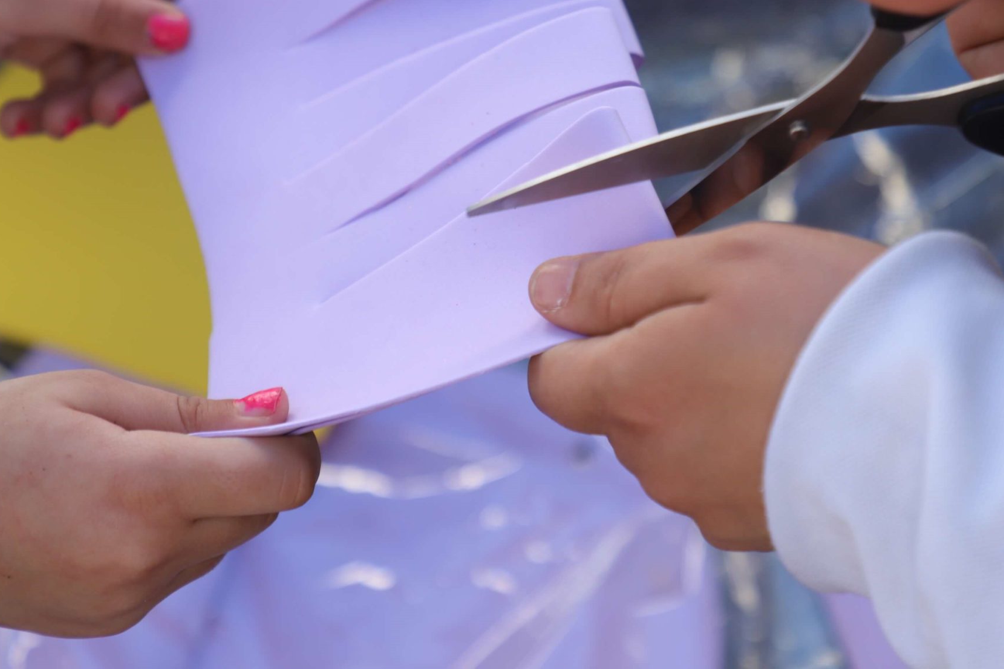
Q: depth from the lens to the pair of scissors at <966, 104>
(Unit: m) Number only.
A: 0.433
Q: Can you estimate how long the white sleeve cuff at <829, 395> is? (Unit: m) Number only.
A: 0.074
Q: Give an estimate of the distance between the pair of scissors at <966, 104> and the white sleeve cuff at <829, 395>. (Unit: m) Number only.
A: 0.108
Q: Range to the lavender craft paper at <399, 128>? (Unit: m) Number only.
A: 0.441
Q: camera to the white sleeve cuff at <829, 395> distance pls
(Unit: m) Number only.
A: 0.358
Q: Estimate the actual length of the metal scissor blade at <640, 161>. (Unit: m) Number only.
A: 0.081
